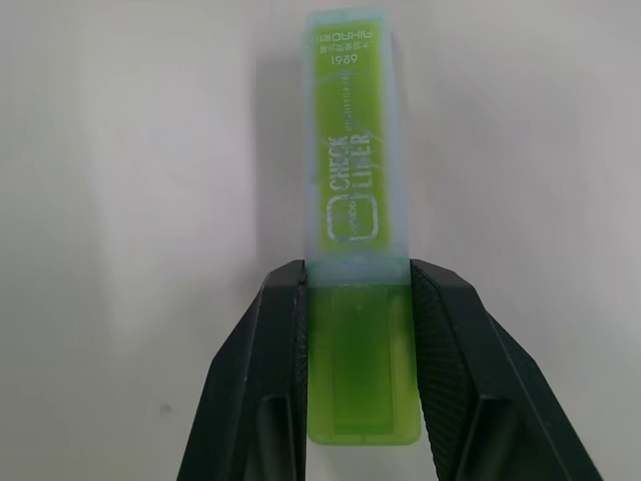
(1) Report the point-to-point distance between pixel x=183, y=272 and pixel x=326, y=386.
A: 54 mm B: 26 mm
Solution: A
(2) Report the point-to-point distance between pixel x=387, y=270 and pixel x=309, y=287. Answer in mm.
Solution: 17 mm.
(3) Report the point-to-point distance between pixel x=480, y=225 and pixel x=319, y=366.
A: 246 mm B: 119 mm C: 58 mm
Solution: C
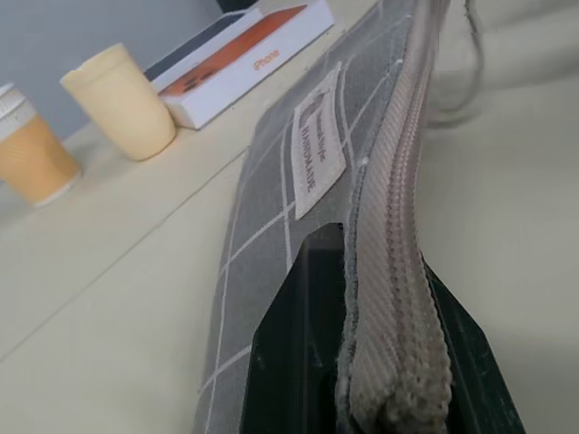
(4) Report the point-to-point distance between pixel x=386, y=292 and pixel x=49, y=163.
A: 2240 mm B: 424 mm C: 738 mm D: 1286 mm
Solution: B
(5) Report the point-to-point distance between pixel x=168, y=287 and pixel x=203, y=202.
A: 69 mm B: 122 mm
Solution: A
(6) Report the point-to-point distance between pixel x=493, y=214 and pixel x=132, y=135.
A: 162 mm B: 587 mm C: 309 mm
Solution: C
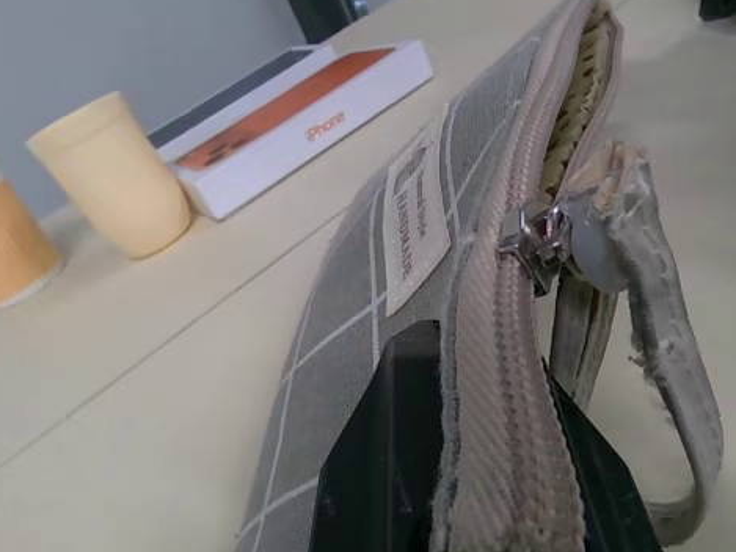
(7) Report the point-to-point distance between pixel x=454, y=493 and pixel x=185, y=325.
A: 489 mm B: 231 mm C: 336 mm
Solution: B
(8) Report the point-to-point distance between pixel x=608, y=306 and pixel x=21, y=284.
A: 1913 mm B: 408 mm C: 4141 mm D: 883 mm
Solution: B
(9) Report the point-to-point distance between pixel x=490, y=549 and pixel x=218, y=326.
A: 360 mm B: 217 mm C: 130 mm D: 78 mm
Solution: B
